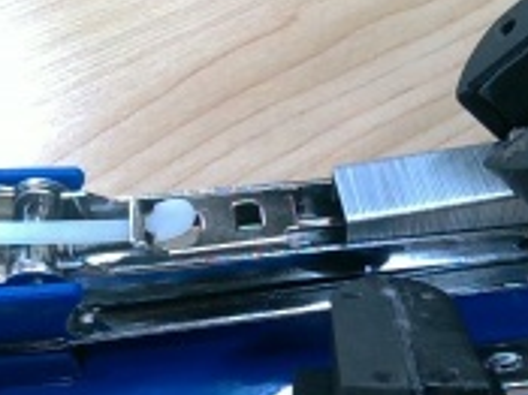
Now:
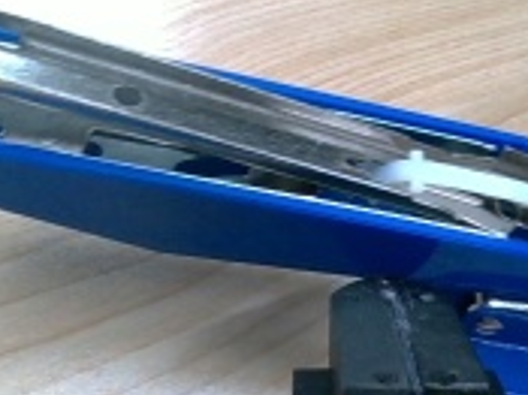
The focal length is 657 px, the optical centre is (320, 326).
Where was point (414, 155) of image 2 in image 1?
out of view
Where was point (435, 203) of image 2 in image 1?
out of view
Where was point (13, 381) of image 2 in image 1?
out of view
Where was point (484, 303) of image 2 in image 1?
out of view
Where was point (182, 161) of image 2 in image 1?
out of view
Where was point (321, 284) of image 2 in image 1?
out of view
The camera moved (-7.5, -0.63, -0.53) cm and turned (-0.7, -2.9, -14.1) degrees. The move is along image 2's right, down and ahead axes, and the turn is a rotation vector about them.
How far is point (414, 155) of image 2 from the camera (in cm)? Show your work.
Same point in image 1: out of view, so can't triangulate
Depth ≈ 9.3 cm
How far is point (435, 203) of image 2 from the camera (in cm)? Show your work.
Same point in image 1: out of view, so can't triangulate
Depth ≈ 9.0 cm
